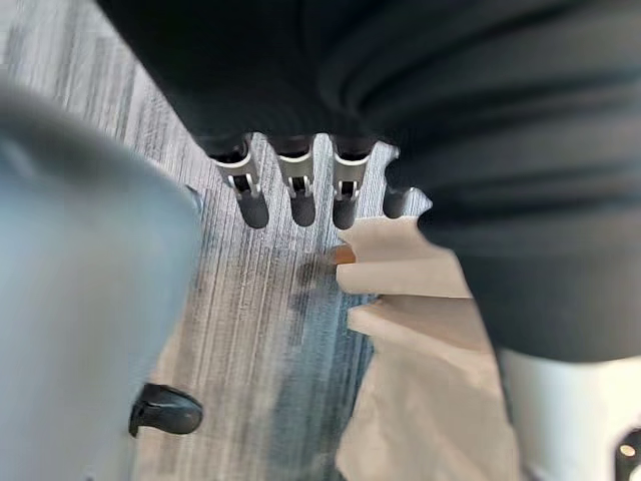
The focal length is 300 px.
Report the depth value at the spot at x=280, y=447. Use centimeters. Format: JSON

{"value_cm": 62.1}

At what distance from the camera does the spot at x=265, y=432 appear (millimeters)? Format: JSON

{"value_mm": 609}

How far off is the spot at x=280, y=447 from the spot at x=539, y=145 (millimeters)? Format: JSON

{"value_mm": 722}

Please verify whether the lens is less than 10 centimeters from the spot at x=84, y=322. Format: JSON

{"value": false}

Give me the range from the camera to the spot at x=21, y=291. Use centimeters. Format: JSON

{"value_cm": 13.1}

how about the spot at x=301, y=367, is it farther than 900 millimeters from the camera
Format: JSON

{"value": false}

